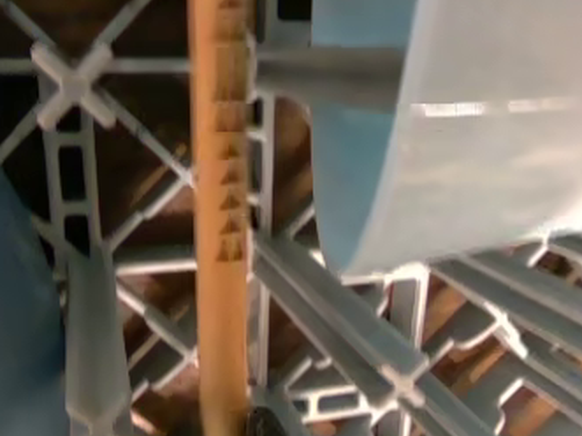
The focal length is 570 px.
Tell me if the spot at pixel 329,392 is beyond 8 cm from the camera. Yep
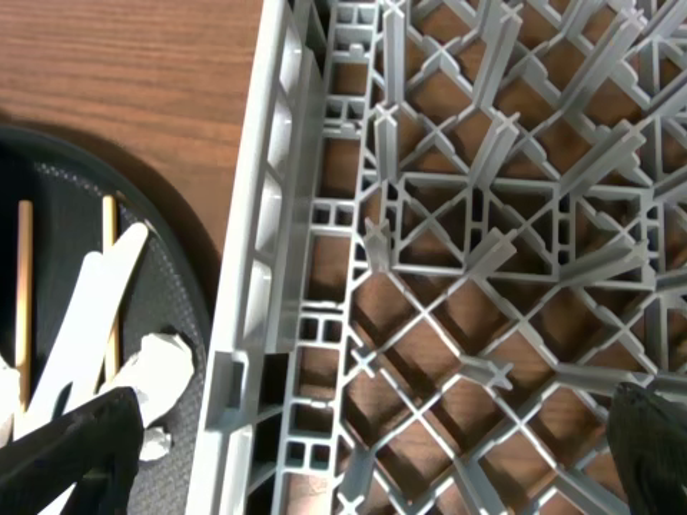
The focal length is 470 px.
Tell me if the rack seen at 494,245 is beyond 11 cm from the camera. Yep
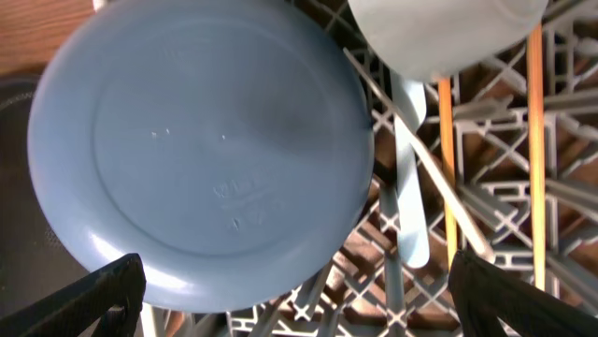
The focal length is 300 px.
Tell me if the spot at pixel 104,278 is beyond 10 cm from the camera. Nope
